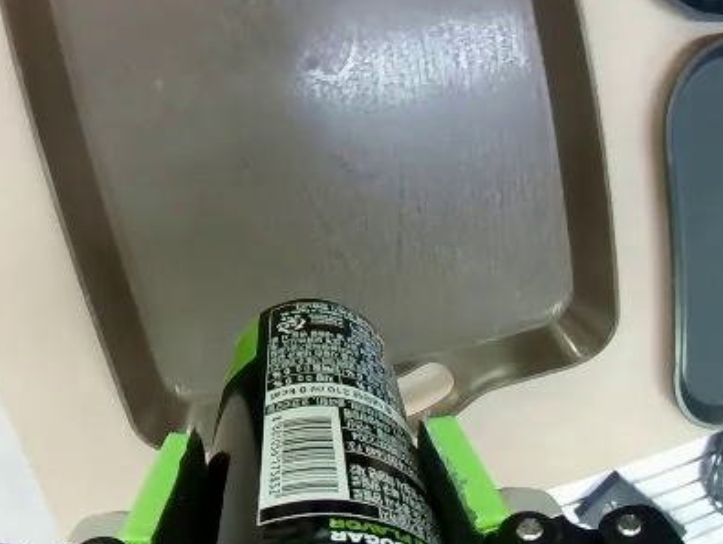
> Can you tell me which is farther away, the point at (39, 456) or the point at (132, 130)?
The point at (39, 456).
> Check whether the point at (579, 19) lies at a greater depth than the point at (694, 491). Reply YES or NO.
NO.
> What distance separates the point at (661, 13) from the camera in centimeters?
34.1 cm.
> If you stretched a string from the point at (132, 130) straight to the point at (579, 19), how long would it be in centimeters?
23.9 cm.
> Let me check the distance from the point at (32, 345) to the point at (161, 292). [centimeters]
9.2 cm.
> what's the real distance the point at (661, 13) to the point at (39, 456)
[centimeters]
47.6 cm.
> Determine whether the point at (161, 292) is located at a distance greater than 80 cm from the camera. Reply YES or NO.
NO.
